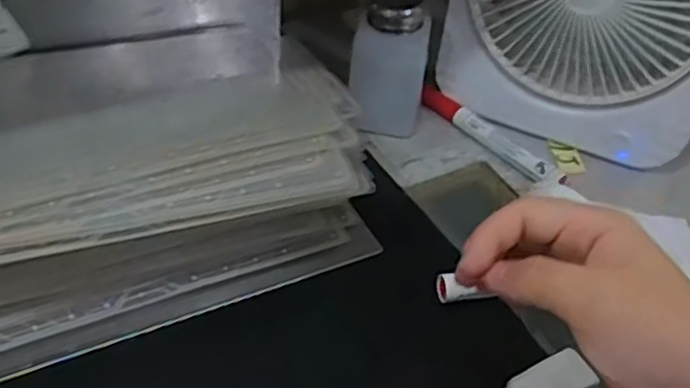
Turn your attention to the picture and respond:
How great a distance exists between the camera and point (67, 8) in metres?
0.43

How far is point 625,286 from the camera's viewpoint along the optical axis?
0.975 feet

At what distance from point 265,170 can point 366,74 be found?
15.8 cm

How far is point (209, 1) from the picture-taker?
45.5 centimetres

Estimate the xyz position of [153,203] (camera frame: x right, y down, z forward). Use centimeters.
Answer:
(-9.6, 0.5, 35.4)

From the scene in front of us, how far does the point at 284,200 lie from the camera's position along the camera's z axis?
0.37 metres

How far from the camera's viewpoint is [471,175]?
0.51 m

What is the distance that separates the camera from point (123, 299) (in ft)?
1.27

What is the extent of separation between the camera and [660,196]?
1.675 feet

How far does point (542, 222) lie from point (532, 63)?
22.5cm

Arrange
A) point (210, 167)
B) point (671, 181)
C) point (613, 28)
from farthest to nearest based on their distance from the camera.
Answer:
point (671, 181), point (613, 28), point (210, 167)

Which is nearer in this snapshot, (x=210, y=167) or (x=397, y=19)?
(x=210, y=167)

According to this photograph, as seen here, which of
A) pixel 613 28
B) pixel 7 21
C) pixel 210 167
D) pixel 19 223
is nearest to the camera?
pixel 19 223

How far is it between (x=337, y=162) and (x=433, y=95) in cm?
19.3

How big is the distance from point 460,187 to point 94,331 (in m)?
0.26

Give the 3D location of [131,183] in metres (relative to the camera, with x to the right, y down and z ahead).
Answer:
(-0.107, -0.005, 0.353)

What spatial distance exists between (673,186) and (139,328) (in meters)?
0.39

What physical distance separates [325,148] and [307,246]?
7.1 centimetres

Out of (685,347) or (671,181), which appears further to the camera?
(671,181)

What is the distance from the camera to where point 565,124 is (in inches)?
20.77

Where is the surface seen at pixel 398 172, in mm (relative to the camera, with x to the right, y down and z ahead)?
(39, -15, 505)

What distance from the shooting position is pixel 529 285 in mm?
310

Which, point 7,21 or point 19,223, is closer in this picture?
point 19,223
